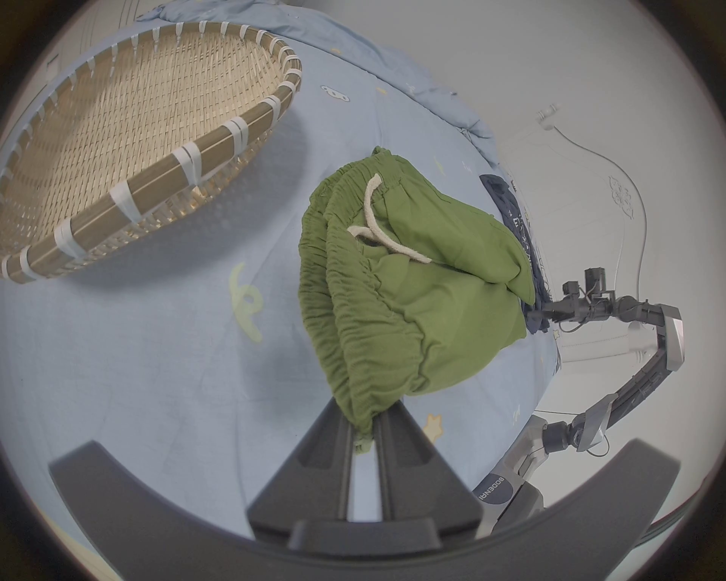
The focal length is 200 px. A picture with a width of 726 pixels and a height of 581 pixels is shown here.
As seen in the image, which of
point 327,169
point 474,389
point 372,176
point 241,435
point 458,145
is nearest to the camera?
point 241,435

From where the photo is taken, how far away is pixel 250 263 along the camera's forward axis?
12.4 cm

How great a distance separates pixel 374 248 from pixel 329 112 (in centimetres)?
22.3

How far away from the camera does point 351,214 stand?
138 millimetres

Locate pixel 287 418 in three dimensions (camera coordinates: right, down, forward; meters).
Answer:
(-0.051, 0.086, 0.113)

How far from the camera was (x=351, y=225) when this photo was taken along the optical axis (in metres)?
0.14

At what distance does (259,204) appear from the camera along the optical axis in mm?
135

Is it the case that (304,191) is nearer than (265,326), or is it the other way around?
(265,326)

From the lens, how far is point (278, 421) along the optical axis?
109 mm

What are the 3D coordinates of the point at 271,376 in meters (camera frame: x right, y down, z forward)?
(-0.060, 0.057, 0.115)

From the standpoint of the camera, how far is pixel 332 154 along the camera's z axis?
189 millimetres

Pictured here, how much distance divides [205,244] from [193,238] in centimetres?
1.0

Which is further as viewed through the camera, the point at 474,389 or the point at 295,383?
the point at 474,389

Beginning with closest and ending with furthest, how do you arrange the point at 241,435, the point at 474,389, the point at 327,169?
the point at 241,435 → the point at 327,169 → the point at 474,389

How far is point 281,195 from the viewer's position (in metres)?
0.15

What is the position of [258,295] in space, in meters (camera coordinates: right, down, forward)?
(-0.071, 0.003, 0.123)

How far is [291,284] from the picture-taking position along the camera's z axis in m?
0.14

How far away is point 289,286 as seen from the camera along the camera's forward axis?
13.6 centimetres

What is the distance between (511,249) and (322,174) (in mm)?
226

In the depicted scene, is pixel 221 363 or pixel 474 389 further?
pixel 474 389

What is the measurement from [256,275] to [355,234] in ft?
0.25

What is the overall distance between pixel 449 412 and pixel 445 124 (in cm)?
79.9
